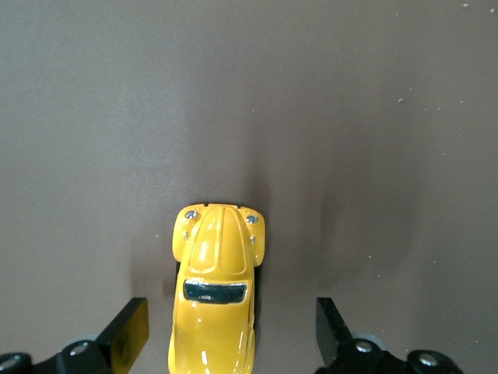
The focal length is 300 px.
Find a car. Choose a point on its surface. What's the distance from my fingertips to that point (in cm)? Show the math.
Where the fingertips would meet: pixel (232, 304), depth ≈ 16.4 cm
Car: pixel (219, 238), depth ≈ 14.7 cm
Ahead = object depth - fingertip depth = 14.7 - 16.4 = -1.7 cm
Right of the fingertips ≈ -0.5 cm
Down from the fingertips ≈ -3.9 cm
Straight-line distance = sqrt(ahead^2 + right^2 + down^2) = sqrt((-1.7)^2 + (-0.5)^2 + (-3.9)^2) = 4.3 cm
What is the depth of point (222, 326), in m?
0.14
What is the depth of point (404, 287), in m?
0.18
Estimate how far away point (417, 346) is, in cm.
18.3
